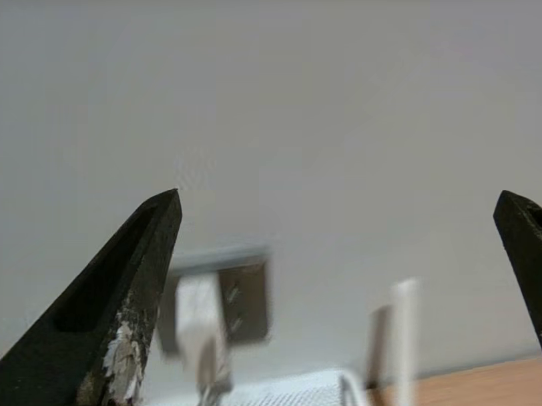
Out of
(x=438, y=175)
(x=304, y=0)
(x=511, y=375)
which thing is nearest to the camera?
(x=304, y=0)

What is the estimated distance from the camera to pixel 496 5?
27.6cm

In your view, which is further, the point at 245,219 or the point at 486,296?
the point at 486,296

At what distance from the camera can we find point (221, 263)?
12.49 inches

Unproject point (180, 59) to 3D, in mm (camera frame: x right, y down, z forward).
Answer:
(-50, -81, 252)

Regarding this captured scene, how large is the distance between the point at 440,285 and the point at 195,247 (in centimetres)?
21.8

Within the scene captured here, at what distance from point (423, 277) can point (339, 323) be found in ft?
0.273

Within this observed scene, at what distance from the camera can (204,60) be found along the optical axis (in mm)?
256

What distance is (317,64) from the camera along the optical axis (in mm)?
270

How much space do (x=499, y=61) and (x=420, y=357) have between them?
28.0cm

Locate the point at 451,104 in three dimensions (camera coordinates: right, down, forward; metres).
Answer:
(0.128, -0.070, 0.298)

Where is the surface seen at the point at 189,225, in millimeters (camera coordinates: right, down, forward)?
(-55, 15, 300)

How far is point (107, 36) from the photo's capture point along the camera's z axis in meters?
0.236

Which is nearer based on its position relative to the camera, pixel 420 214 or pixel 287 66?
pixel 287 66

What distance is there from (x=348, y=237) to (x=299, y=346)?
0.113 m

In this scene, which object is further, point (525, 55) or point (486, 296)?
point (486, 296)

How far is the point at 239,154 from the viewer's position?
0.285 m

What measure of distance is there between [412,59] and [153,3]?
0.526ft

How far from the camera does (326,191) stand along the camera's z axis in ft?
1.014

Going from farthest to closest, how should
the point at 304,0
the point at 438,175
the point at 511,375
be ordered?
the point at 511,375 → the point at 438,175 → the point at 304,0

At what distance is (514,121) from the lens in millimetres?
314

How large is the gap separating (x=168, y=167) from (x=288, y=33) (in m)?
0.109

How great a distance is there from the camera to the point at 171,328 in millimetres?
333
